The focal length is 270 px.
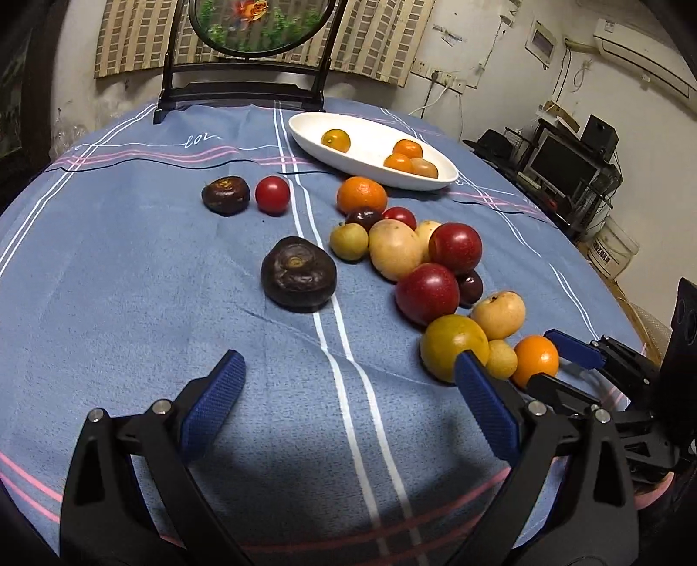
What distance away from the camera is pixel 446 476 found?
0.295 ft

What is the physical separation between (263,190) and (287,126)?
0.284 meters

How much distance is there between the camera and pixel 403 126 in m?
0.569

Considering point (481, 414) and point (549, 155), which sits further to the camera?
point (549, 155)

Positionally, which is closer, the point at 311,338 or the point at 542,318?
the point at 311,338

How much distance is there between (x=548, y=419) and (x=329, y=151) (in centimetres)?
28.6

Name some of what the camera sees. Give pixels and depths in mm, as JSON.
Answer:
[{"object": "white plate", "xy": [375, 170], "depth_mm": 266}, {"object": "big dark fruit", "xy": [299, 279], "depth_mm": 148}, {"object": "monitor", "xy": [562, 161], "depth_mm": 1083}]

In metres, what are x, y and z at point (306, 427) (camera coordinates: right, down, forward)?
(-0.018, 0.066, 0.102)

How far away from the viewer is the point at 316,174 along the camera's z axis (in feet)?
0.934

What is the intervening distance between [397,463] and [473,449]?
0.043 m

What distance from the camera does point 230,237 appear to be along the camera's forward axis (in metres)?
0.181

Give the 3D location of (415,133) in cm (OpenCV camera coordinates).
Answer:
(15.5, -33.0, 54.7)

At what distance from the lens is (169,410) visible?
6.3 cm

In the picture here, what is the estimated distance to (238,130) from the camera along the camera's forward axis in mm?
336

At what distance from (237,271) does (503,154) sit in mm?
1471

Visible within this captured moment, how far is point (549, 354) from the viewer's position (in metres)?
0.133

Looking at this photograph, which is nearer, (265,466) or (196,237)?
(265,466)

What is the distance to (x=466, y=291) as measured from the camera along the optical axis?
0.185 m
